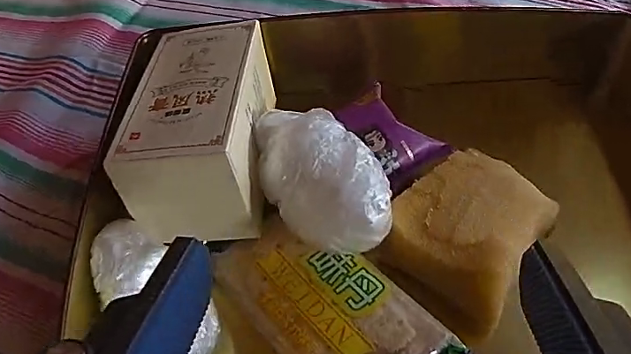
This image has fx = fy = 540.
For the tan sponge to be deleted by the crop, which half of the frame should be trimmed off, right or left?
right
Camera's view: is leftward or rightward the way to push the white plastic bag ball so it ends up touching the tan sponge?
rightward
